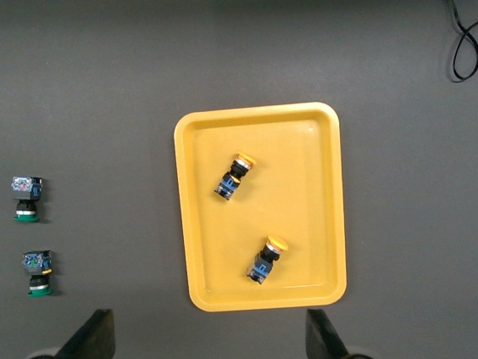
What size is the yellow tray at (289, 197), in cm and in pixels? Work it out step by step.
True size ~ 33.6 cm
Edges: (254, 108), (271, 307)
Apparent size = sqrt((271 - 254)**2 + (307 - 108)**2) = 200 px
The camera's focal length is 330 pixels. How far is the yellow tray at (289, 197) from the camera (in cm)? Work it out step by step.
Depth = focal length * true size / apparent size = 330 * 33.6 / 200 = 55.4 cm
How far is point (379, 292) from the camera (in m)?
0.58
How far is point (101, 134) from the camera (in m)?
0.57
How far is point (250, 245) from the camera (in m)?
0.58
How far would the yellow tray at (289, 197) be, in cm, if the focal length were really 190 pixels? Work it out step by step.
Depth = focal length * true size / apparent size = 190 * 33.6 / 200 = 31.9 cm
